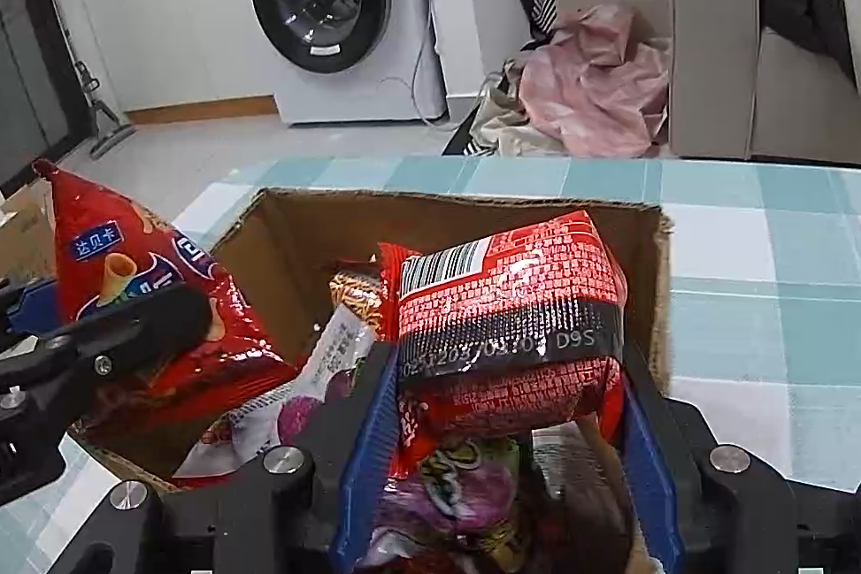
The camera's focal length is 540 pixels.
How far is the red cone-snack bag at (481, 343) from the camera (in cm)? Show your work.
True size ≈ 4.9 cm
Edge pixels: (399, 357), (622, 321)
Apparent size = sqrt((622 - 399)^2 + (357 - 321)^2) = 226 px
Depth = focal length * true size / apparent size = 540 * 4.9 / 226 = 11.7 cm
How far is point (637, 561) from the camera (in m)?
0.11
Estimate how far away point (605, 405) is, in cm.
11.0
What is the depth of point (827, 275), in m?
0.32
